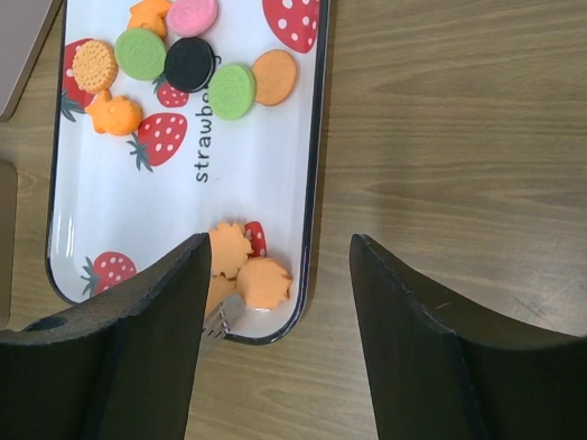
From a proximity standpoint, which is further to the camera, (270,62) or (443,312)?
(270,62)

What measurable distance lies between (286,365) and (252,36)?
260 millimetres

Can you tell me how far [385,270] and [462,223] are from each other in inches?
7.90

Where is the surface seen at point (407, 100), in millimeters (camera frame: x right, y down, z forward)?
(80, -84, 308)

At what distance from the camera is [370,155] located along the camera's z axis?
31.7cm

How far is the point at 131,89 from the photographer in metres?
0.387

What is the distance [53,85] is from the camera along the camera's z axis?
429mm

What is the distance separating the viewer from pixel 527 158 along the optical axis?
28.2cm

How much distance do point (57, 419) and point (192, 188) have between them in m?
0.322

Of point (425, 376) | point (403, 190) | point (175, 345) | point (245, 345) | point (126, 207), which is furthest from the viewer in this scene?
point (126, 207)

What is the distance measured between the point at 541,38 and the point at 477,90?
0.048 meters

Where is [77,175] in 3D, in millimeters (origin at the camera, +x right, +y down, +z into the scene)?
(-205, -43, 408)

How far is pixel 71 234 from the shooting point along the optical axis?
41.2 cm

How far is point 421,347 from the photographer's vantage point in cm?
8.2

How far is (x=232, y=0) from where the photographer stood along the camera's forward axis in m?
0.349

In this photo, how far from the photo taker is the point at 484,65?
291 millimetres

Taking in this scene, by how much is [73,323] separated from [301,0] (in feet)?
1.033

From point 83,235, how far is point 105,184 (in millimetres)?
56

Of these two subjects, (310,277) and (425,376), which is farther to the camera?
(310,277)

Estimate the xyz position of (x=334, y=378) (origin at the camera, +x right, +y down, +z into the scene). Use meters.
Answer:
(0.030, 0.118, 0.328)

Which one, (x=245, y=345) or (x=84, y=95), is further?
(x=84, y=95)

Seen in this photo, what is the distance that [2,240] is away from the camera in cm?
43.8

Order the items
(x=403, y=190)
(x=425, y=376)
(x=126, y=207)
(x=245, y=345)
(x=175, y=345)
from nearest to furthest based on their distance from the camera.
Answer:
(x=425, y=376), (x=175, y=345), (x=403, y=190), (x=245, y=345), (x=126, y=207)
